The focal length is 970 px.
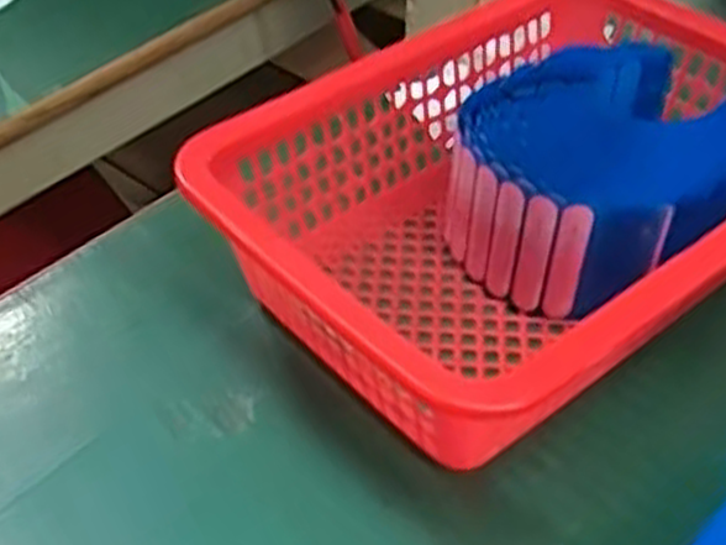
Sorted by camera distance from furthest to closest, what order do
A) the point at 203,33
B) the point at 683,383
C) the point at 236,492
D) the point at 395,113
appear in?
the point at 203,33 → the point at 395,113 → the point at 683,383 → the point at 236,492

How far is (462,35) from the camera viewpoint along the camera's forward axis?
39.7 cm

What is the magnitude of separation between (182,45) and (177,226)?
6.53 inches

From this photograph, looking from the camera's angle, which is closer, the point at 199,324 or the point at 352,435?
the point at 352,435

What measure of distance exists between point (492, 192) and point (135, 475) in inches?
6.15

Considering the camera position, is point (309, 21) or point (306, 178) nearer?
point (306, 178)

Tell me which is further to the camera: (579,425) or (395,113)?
(395,113)

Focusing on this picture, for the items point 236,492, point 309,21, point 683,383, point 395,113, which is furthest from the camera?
point 309,21

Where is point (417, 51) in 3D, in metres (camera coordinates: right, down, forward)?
(0.022, -0.087, 0.385)

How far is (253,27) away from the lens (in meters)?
0.57

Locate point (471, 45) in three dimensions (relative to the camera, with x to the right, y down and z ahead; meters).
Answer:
(0.045, -0.094, 0.405)

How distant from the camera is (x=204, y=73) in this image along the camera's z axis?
555 millimetres

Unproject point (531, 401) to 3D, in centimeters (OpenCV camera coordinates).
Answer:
(4.4, 3.4, 25.8)

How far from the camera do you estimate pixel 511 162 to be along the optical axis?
0.34m

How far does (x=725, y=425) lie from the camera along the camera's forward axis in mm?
328

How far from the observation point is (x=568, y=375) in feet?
0.86

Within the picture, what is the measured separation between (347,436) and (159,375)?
70 millimetres

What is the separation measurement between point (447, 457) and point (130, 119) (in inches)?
11.78

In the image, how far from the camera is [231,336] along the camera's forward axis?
35.3cm

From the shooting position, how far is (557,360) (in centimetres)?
26.4

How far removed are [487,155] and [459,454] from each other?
10.8 centimetres

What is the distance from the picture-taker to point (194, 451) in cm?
31.6

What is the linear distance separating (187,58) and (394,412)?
29.8cm
